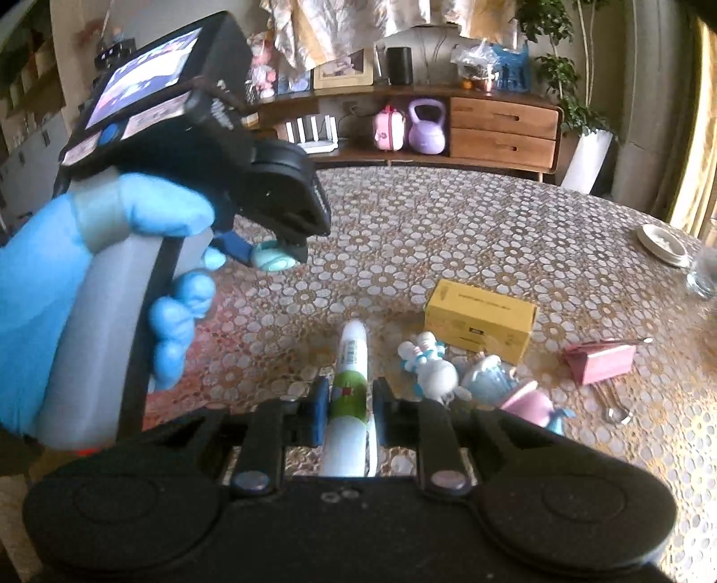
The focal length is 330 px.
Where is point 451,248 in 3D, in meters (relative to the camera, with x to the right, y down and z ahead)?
(0.100, -0.059, 0.326)

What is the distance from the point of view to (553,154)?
3.981 ft

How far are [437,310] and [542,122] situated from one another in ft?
4.73

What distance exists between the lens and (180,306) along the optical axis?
5.07 inches

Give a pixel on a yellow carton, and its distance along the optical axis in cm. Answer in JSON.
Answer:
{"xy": [481, 318], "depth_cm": 21.0}

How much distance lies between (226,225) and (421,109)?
1.50 metres

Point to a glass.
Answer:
(704, 272)

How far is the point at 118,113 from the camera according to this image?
9.8 centimetres

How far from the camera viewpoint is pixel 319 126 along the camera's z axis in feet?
5.24

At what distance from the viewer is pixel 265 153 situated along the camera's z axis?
147mm

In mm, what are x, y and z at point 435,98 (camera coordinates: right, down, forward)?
(370, -926, 1256)

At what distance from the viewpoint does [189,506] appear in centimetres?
4.6

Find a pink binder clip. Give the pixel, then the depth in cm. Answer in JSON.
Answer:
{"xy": [600, 361], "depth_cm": 18.2}

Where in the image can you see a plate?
(661,239)

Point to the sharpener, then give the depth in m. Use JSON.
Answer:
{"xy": [276, 258], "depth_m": 0.256}

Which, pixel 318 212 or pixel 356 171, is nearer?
pixel 318 212

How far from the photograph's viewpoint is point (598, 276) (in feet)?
0.90

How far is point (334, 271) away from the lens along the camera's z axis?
31.6 cm

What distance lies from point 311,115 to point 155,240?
1730 millimetres

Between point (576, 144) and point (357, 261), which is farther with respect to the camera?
point (576, 144)

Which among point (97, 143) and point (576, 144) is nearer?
point (97, 143)

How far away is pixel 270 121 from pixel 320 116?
0.896 feet
